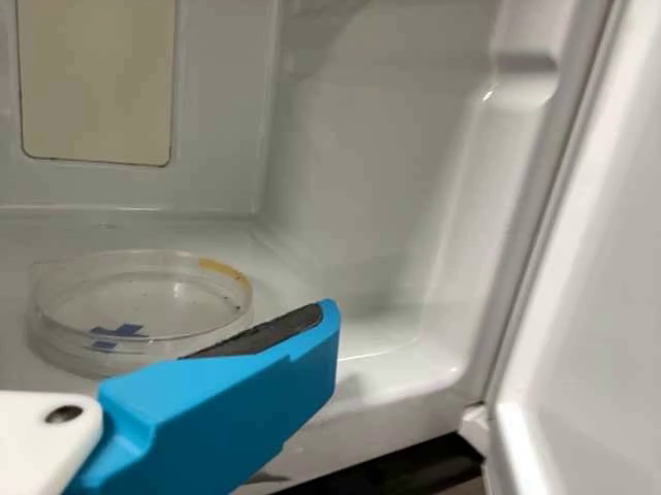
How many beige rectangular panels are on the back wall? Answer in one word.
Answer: One
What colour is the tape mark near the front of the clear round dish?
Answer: The tape mark is blue.
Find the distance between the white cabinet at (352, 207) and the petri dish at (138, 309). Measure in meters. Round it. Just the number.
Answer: 0.14
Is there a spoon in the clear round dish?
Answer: No, there is no spoon in the dish.
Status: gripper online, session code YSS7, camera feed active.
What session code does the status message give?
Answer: The session code is YSS7.
